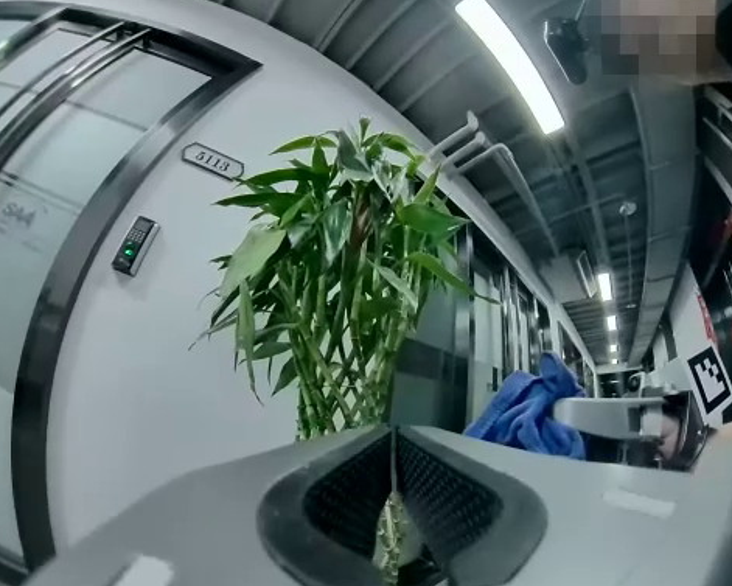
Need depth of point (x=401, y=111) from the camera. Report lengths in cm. 181.5
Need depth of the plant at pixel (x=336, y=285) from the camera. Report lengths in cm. 46.8
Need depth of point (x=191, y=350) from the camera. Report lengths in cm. 61.4
